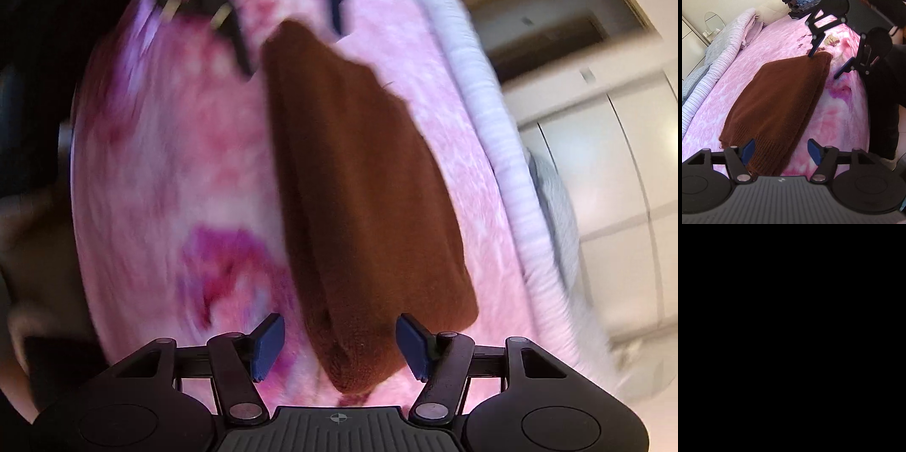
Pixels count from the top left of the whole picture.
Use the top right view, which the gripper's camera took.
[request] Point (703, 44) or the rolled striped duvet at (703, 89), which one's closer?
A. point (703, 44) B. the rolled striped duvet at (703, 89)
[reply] B
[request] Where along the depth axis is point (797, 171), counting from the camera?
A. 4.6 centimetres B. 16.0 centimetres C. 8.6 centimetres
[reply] B
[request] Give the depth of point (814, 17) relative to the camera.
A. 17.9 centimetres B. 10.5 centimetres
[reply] A
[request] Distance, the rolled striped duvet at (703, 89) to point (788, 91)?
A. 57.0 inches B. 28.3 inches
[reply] B
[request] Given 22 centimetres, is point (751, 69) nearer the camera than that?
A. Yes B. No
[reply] B
